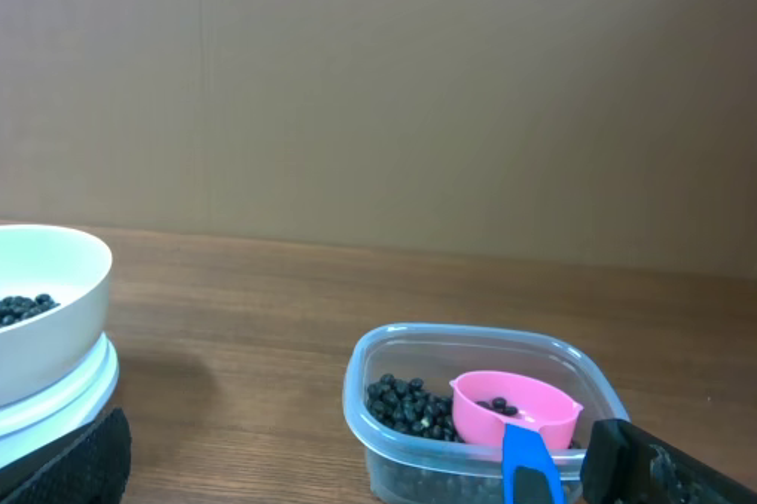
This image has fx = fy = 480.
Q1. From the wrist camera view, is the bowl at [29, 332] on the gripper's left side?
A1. Yes

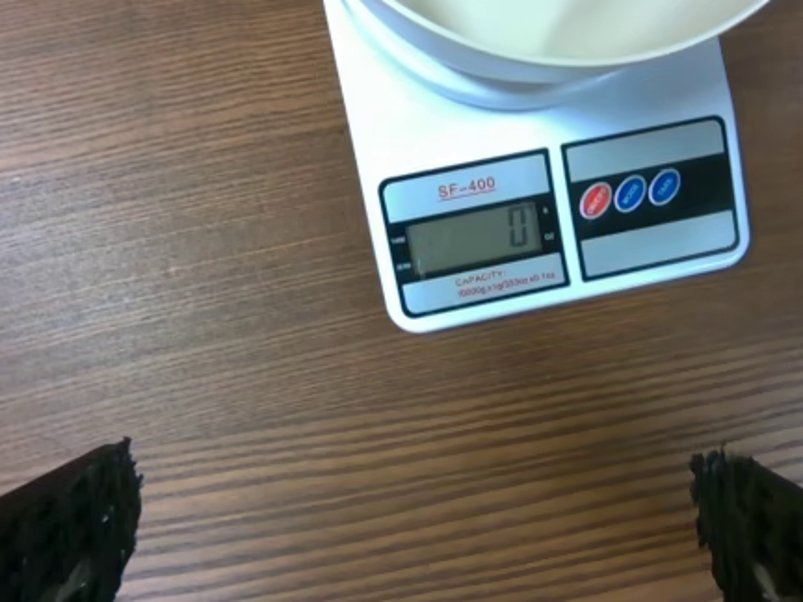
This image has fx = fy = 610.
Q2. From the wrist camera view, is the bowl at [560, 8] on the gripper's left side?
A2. No

